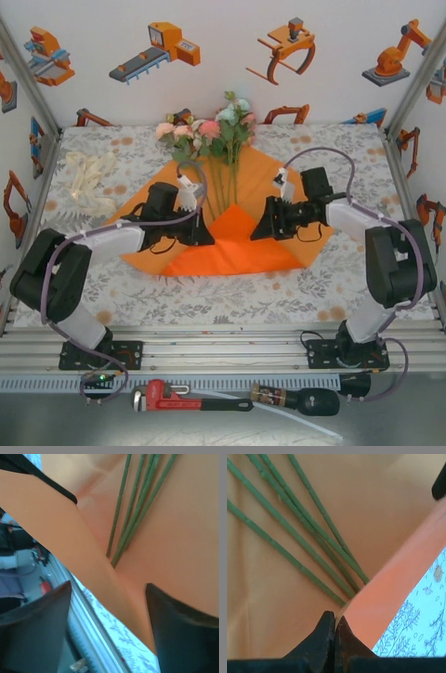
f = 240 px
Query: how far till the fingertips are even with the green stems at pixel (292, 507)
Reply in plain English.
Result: 8.8 cm more.
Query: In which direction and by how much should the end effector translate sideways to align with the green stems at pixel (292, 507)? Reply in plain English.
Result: Probably 3.4 cm left.
